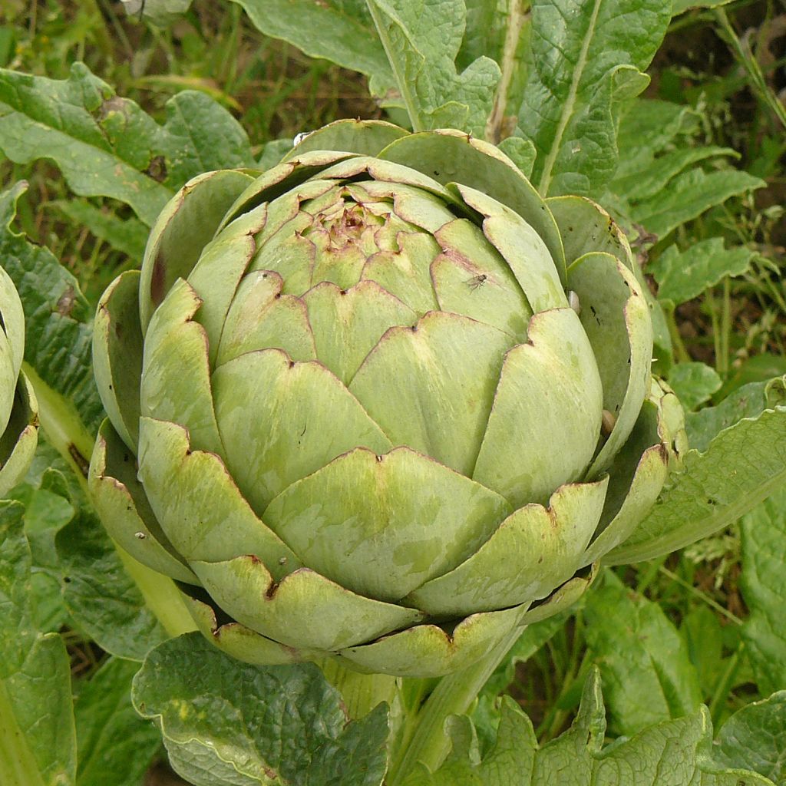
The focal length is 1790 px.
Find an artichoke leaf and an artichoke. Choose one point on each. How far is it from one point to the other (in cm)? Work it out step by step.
Artichoke leaf: pixel (384, 520), depth ≈ 33.9 cm
Artichoke: pixel (378, 399), depth ≈ 34.6 cm
Gap in the image plane ≈ 2.3 cm
Depth gap = 34.6 − 33.9 = 0.7 cm
Distance = √(gap in the image plane² + depth gap²) = √(2.3² + 0.7²) = 2.4 cm
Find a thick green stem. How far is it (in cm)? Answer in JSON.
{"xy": [78, 457], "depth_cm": 43.4}
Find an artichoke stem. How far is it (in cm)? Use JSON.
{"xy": [438, 709], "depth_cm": 41.8}
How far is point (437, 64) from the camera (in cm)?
44.1
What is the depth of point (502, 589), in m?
0.345
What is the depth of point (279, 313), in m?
0.353
